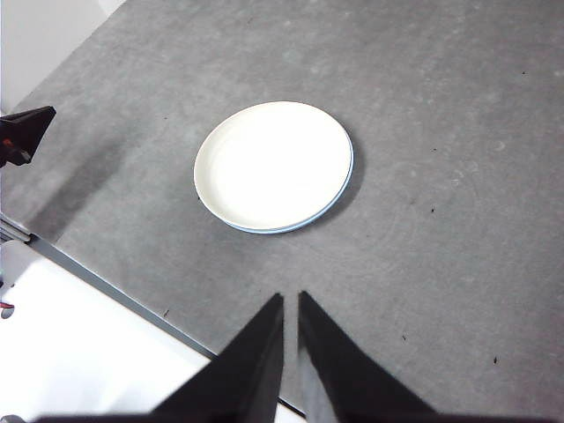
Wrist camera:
- depth from camera for the white plate located at (273, 167)
- around 525 millimetres
- I'm wondering whether the white plate located at (273, 167) is less wide than 100 millimetres.
- no
